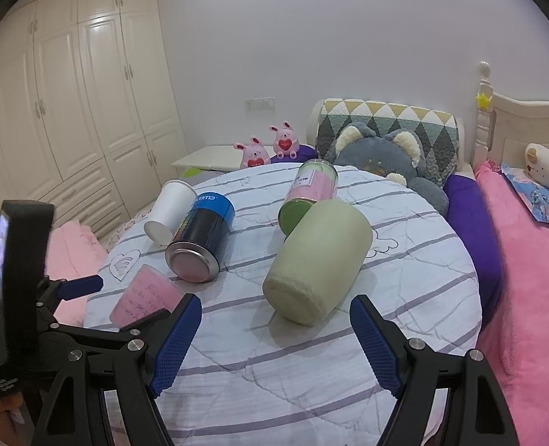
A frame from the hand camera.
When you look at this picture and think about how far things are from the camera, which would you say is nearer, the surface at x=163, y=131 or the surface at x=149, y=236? surface at x=149, y=236
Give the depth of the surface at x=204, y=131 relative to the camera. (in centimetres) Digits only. 183.7
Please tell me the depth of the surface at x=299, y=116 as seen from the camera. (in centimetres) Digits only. 129.4
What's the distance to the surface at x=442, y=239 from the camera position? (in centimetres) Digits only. 25.5
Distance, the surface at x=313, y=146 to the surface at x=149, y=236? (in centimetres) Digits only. 95.6
